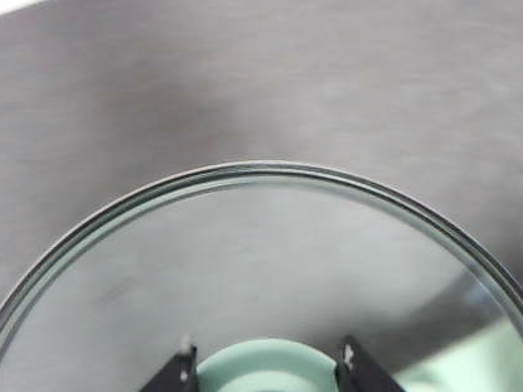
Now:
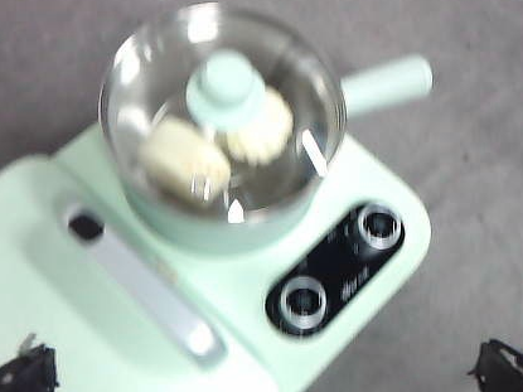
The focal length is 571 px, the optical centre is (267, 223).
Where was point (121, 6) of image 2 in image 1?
[504, 148]
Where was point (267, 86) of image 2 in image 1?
out of view
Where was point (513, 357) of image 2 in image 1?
on the gripper
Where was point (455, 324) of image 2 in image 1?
out of view
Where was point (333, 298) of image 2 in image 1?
out of view
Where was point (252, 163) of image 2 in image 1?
out of view
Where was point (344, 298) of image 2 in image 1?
out of view
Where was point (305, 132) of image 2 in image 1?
out of view
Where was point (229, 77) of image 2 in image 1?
out of view
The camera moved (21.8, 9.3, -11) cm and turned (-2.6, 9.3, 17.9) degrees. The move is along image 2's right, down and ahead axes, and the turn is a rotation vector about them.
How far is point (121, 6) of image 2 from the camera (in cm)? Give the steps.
Match in image 1: (504, 148)
Lens distortion: small
Without the rotation = (504, 148) rotated by (2.6, -9.3, -17.9) degrees = (368, 73)
Shift in x = 368 - 121 = 247 px
Pixels from centre = 368 - 267 = 101 px
Depth = (focal length * move right - pixels from centre * move ahead) / shift = (571 * 21.8 - 101 * (-11)) / 247 = (12447.8 - (-1111)) / 247 = 13558.8 / 247 = 54.9 cm
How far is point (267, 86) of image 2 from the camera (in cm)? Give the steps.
Match in image 1: out of view, so can't triangulate
Depth by eye ~ 39.3 cm
